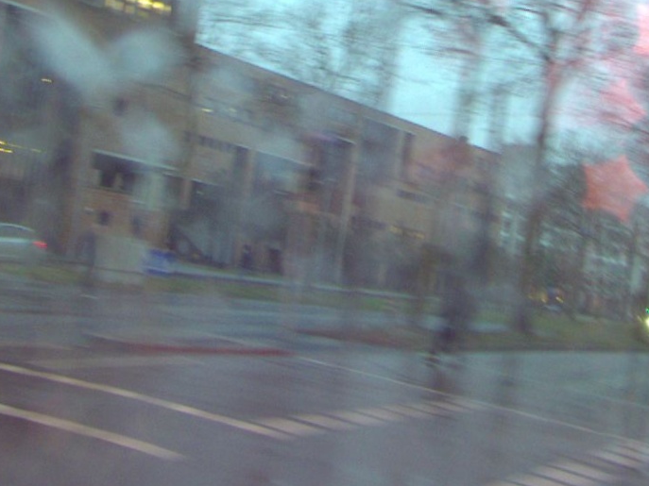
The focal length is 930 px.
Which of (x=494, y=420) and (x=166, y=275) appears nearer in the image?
(x=494, y=420)

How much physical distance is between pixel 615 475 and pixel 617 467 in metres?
0.75

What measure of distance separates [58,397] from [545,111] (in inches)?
844

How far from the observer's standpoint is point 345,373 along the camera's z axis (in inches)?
551

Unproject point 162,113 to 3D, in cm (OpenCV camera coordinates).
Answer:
(-1025, -784, 5822)

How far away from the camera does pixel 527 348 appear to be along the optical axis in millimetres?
26394

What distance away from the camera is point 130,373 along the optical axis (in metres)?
13.6

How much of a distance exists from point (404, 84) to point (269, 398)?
120 ft

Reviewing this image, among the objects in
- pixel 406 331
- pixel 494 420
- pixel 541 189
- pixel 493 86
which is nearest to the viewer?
pixel 494 420

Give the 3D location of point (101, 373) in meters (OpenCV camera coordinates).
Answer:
(-3.29, 1.84, 13.46)

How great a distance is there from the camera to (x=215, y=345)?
13999mm

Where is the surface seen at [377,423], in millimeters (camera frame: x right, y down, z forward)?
(535, 1816, 9806)

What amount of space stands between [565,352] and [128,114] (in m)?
35.2

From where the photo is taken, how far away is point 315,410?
33.0 ft

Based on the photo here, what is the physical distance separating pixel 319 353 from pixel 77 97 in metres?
41.3

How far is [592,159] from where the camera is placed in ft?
245

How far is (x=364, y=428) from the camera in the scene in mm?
9423

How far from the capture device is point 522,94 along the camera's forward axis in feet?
112

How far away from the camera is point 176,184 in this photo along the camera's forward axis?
1339 inches

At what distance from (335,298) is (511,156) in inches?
1207

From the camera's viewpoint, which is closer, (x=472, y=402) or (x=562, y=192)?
(x=472, y=402)

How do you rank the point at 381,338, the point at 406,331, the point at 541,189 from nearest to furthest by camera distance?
the point at 381,338, the point at 406,331, the point at 541,189

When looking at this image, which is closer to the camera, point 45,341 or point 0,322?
point 45,341
